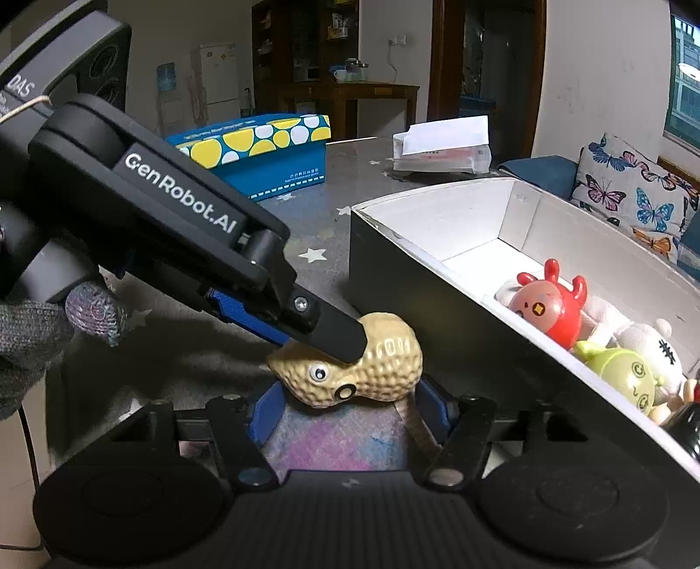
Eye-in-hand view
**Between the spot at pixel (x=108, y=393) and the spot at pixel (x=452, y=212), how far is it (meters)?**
0.285 meters

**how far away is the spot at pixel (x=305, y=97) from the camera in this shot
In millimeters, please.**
2052 millimeters

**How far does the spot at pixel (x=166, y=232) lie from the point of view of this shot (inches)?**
2.8 inches

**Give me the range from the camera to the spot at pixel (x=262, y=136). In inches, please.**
13.0 inches

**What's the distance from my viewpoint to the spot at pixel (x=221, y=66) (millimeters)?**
3101 millimeters

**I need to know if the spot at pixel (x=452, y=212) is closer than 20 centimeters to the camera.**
no

